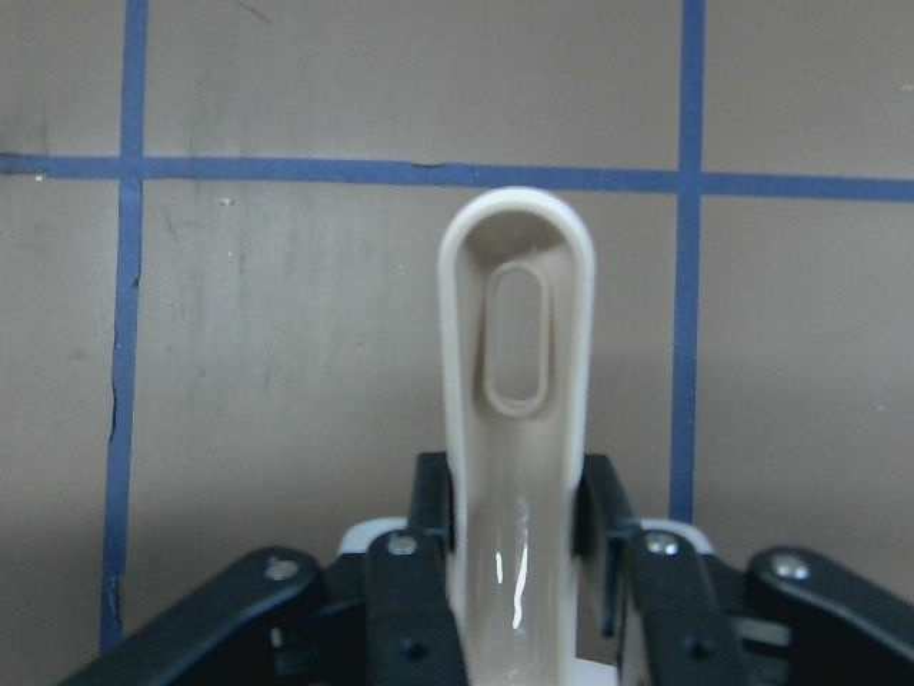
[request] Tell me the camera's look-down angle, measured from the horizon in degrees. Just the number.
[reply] 86
